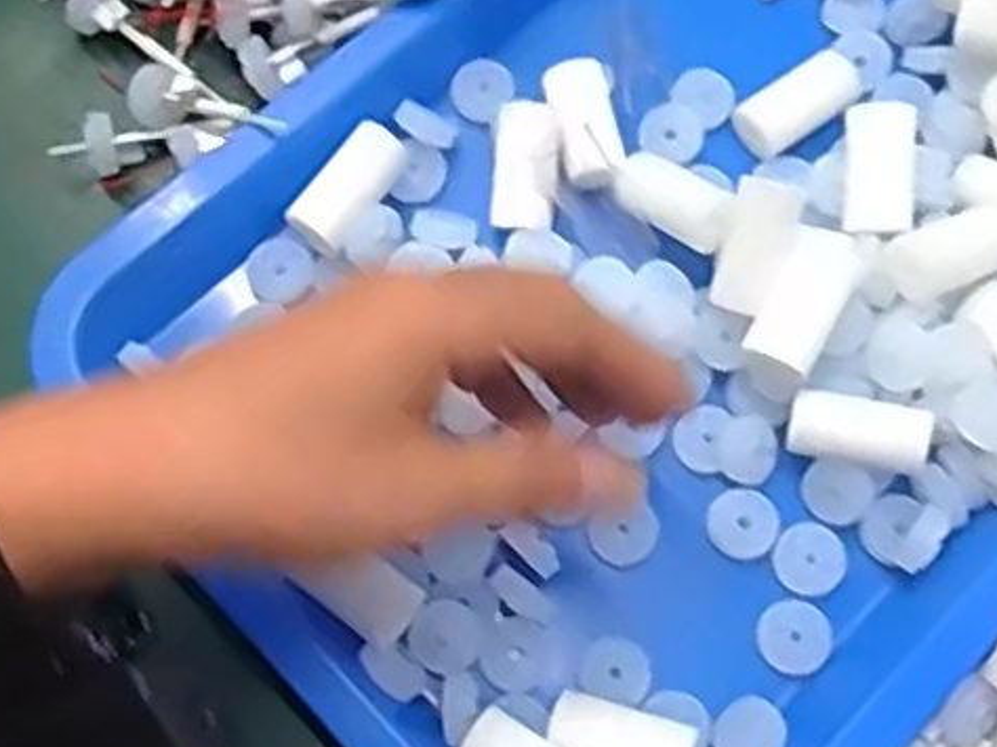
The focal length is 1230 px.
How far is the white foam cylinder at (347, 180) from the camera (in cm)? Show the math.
Edge pixels: (393, 134), (304, 238)
Physical span ≈ 4.3 cm
Apparent span = √((393 - 304)² + (238 - 134)²) = 137 px
Depth = focal length × physical span / apparent span = 1230 × 4.3 / 137 = 38.6 cm
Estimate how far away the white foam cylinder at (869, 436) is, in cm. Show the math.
Edge pixels: (789, 418), (932, 445)
Physical span ≈ 4.3 cm
Apparent span = √((932 - 789)² + (445 - 418)²) = 146 px
Depth = focal length × physical span / apparent span = 1230 × 4.3 / 146 = 36.2 cm
